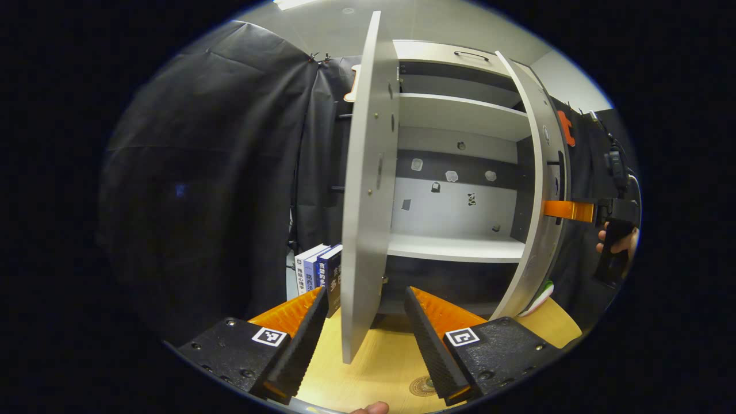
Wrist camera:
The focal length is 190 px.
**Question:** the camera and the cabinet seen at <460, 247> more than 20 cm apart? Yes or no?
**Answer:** yes

